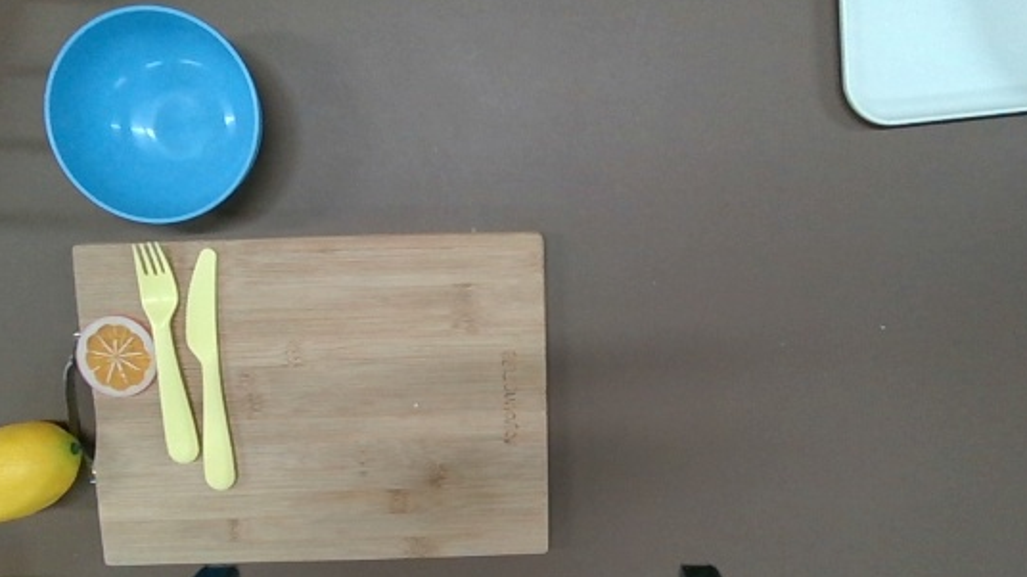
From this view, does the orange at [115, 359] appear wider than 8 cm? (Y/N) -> N
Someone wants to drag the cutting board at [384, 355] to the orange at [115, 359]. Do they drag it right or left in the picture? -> Left
